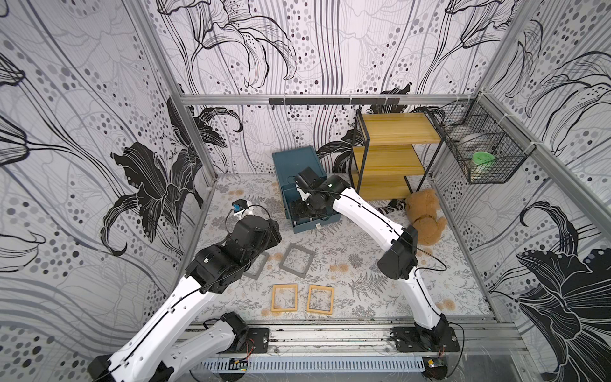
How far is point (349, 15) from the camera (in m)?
0.747
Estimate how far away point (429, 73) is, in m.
0.885
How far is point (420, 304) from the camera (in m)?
0.615
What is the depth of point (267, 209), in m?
1.100
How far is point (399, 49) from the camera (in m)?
0.818
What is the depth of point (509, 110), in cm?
80.0
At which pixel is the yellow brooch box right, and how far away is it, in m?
(320, 298), 0.840 m
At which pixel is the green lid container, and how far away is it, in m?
(479, 157), 0.809 m
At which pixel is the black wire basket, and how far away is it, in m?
(484, 141), 0.802 m
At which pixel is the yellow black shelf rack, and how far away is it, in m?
(392, 154), 1.082 m
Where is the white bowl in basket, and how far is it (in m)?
(466, 138), 0.834 m
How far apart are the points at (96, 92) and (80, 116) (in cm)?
8.3
